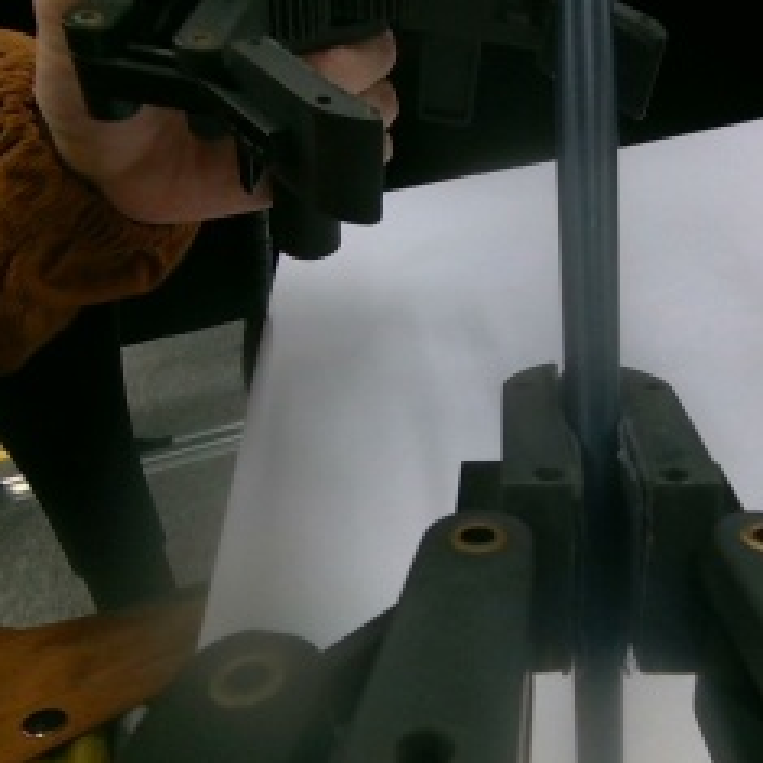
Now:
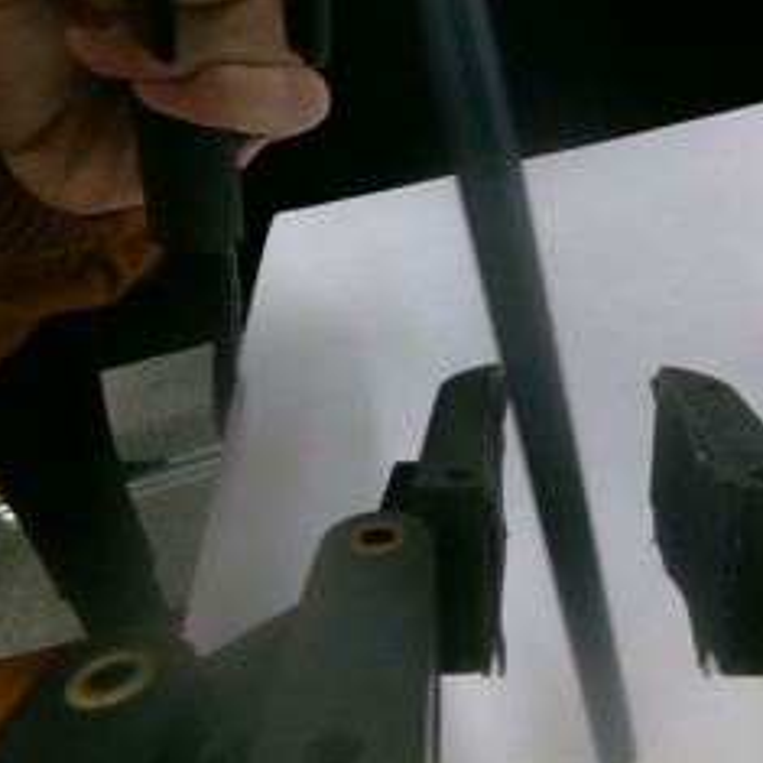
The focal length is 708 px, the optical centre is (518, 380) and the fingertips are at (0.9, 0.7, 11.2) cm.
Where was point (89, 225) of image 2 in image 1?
[150, 231]
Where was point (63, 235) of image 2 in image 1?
[130, 239]
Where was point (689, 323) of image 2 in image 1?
[692, 332]
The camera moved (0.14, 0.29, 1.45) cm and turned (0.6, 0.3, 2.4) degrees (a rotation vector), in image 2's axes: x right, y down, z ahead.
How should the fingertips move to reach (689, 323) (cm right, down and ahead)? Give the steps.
Match in image 1: (692, 332)
Lens distortion: small
With the camera's turn undone = (692, 332) rotated by (-0.6, -0.3, -2.4) degrees = (686, 332)
Shift in y = 332 - 323 = 9 px, too small to triangulate
Estimated depth ~ 30.0 cm
Right of the camera = (x - centre x) * depth / focal length = (689 - 518) * 30.0 / 708 = 7.2 cm
Down from the camera = (y - centre y) * depth / focal length = (323 - 380) * 30.0 / 708 = -2.4 cm
From the fingertips = (right, down, depth) - fingertips = (7.2, -2.4, 30.0) - (0.9, 0.7, 11.2) = (6.3, -3.1, 18.8) cm
Between the fingers? no
